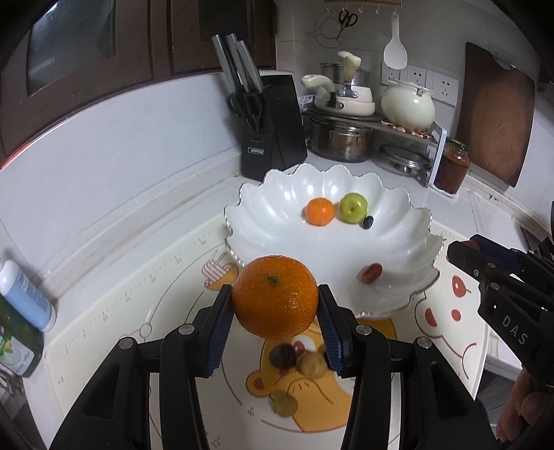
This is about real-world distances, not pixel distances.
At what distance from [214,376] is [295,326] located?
0.481 feet

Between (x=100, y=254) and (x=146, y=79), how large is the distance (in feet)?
1.137

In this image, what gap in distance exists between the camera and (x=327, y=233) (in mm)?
319

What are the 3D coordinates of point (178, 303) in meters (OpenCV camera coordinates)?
(-0.122, 0.086, 0.241)

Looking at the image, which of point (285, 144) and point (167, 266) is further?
point (285, 144)

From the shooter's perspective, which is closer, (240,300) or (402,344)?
(402,344)

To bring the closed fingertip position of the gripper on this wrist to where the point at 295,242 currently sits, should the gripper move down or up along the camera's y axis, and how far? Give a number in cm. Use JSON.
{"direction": "up", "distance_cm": 2.4}

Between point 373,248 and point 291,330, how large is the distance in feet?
0.794

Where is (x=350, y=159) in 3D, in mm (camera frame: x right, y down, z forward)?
(211, -208, 535)

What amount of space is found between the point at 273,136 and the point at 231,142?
0.413 ft

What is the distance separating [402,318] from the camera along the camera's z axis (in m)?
0.211

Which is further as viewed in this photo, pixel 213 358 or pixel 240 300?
pixel 240 300

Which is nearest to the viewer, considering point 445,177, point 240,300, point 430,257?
point 240,300

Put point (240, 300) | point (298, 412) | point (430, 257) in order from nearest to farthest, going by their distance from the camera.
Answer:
point (240, 300), point (298, 412), point (430, 257)

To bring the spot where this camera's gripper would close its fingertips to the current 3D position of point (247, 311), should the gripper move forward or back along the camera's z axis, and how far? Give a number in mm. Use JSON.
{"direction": "back", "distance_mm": 35}

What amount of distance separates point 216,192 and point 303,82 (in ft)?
0.956

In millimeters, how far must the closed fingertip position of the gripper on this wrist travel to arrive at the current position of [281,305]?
39

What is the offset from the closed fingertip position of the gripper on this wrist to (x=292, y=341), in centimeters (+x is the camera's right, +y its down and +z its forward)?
(1.9, 7.8, 7.5)

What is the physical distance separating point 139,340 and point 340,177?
0.396 metres

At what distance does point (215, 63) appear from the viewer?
0.372 m

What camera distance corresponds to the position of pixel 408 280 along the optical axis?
215 millimetres

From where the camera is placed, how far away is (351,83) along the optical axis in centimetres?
41.7

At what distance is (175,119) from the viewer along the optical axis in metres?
0.326

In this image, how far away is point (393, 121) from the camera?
441 millimetres

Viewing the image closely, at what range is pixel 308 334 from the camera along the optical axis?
21.0 centimetres

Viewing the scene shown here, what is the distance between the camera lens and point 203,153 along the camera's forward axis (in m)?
0.415

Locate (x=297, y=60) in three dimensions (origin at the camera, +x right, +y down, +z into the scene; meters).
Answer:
(0.069, -0.531, 0.481)
